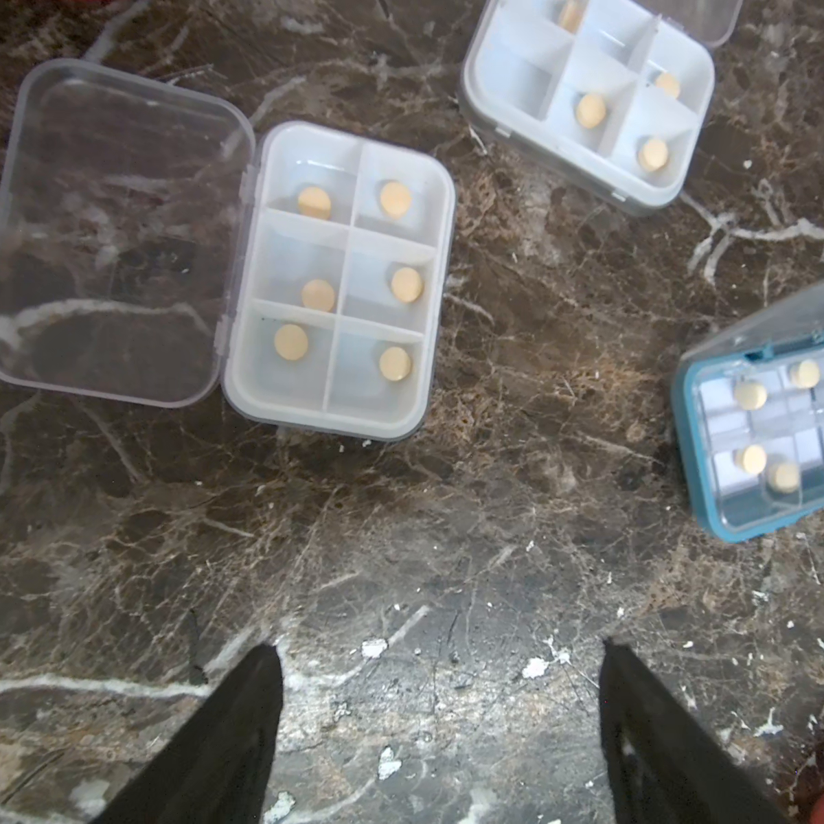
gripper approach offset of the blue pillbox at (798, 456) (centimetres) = 10
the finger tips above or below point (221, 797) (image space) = above
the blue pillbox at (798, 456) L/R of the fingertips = right
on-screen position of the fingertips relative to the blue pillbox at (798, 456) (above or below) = below
